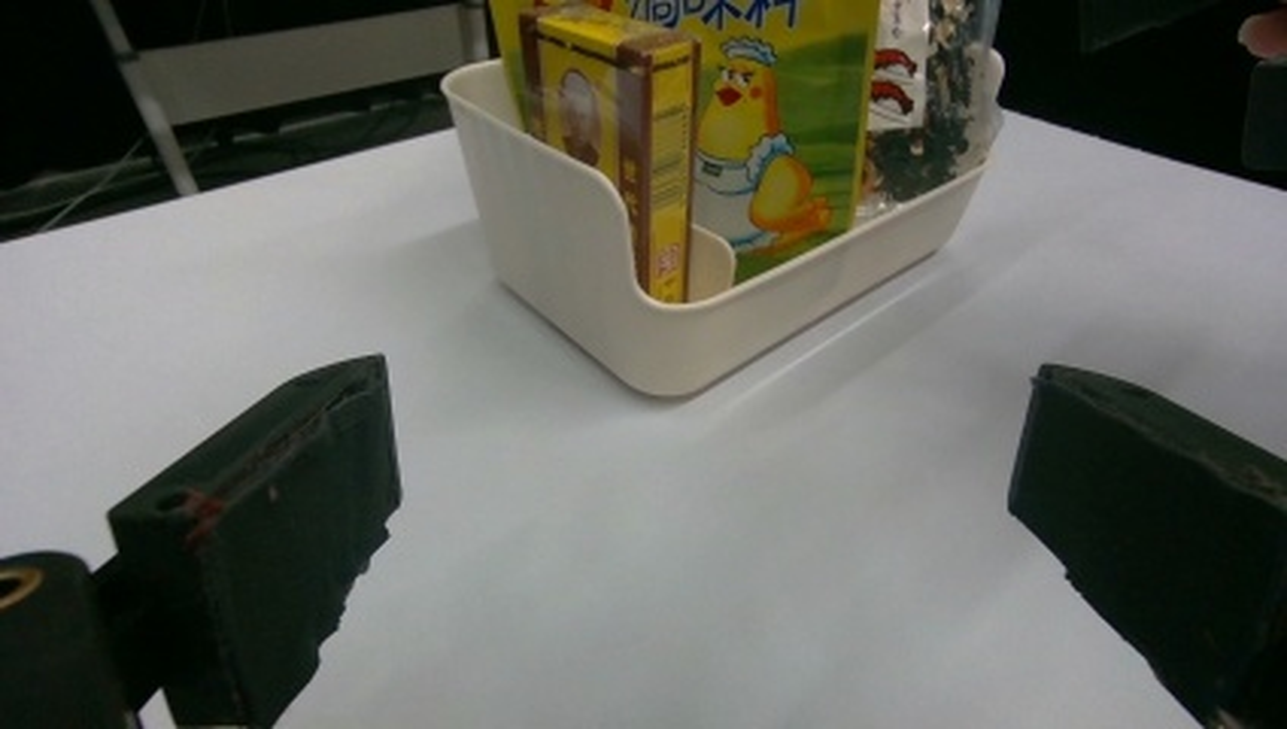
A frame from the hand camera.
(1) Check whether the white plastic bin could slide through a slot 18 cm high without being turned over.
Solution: Yes.
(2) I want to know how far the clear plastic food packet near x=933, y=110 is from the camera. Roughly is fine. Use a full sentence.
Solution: The distance from the camera to the clear plastic food packet near x=933, y=110 is 30 cm.
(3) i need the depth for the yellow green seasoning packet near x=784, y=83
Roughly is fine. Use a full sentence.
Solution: The photo places the yellow green seasoning packet near x=784, y=83 at a depth of 22 cm.
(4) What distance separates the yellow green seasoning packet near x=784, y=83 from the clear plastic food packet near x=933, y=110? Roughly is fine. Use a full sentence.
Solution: The distance from the yellow green seasoning packet near x=784, y=83 to the clear plastic food packet near x=933, y=110 is 12 cm.
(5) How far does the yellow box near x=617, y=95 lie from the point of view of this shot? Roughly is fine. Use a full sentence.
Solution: The distance from the camera to the yellow box near x=617, y=95 is 20 cm.
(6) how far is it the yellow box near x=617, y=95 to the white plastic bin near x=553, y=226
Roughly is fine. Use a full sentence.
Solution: A straight line from the yellow box near x=617, y=95 to the white plastic bin near x=553, y=226 would be 5 cm long.
